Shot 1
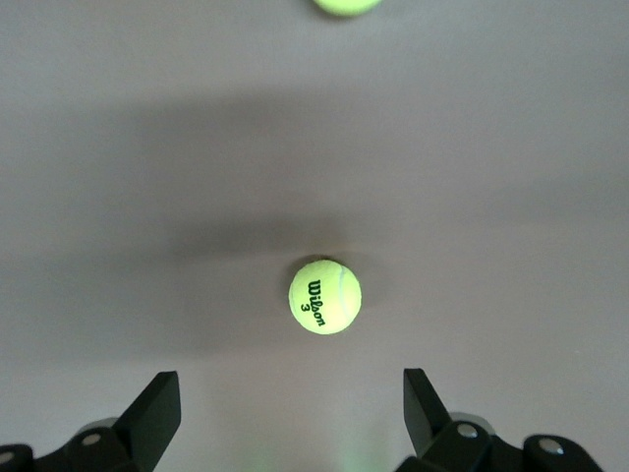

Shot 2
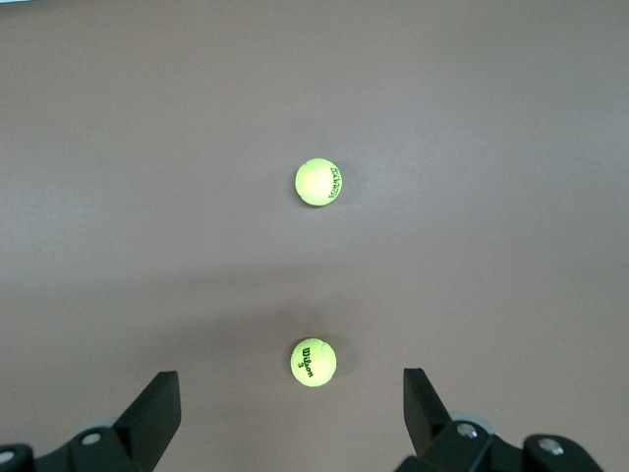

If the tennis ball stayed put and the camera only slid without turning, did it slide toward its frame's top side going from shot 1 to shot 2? no
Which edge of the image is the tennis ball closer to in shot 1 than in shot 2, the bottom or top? bottom
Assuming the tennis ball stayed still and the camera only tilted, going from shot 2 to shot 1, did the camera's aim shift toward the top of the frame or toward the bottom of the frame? toward the top of the frame
